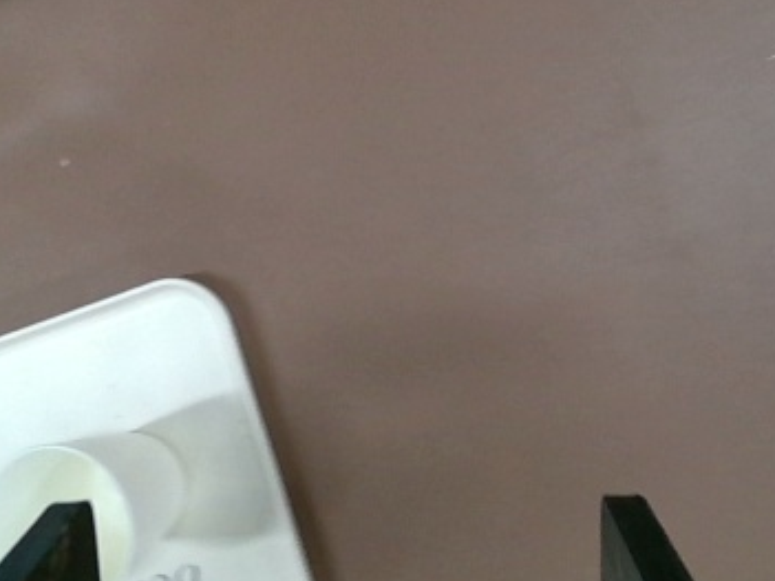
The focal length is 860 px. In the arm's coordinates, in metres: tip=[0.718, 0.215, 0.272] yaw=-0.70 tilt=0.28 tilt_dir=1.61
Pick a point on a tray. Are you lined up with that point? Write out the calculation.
Tray: pixel (221, 398)
Spot straight below the gripper: (482, 365)
Gap right in the image ≈ -0.138 m
Gap up in the image ≈ -0.018 m
Image right, in the arm's axes = (cos(yaw), sin(yaw)) = (cos(-0.70), sin(-0.70)) = (0.765, -0.644)
Image up, in the arm's axes = (-sin(yaw), cos(yaw)) = (0.644, 0.765)
Move = gap right × image right + gap up × image up = -0.138 × (0.765, -0.644) + (-0.018) × (0.644, 0.765) = (-0.117, 0.075) m
Goal = tip + move = (0.718, 0.215) + (-0.117, 0.075) = (0.601, 0.290) m
Distance to move = √((-0.117)² + 0.075²) = 0.139 m
Lined up (within 0.02 m)? 0.139 ≥ 0.02, so no
